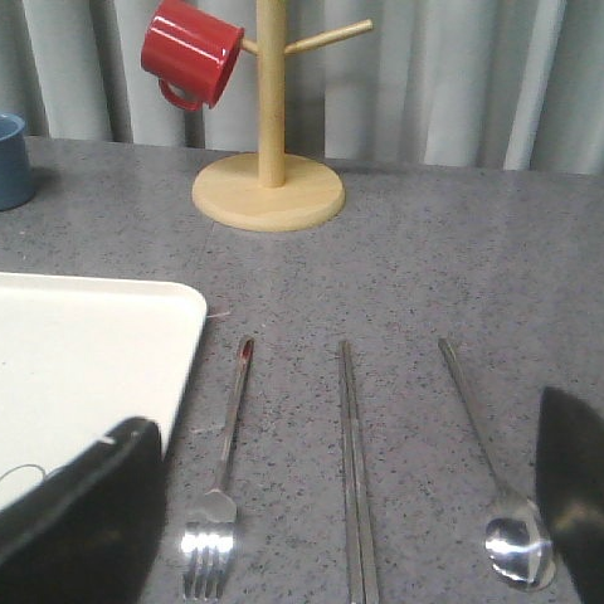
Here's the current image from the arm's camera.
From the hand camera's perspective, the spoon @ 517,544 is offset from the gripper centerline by 16.8 centimetres down.
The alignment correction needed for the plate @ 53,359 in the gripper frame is 19.5 centimetres left and 11.8 centimetres down.
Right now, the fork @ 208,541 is 22.8 centimetres from the gripper tips.
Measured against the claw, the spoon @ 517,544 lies right.
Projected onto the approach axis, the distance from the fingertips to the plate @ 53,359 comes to 27.0 centimetres.
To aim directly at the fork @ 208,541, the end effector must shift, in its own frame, down.
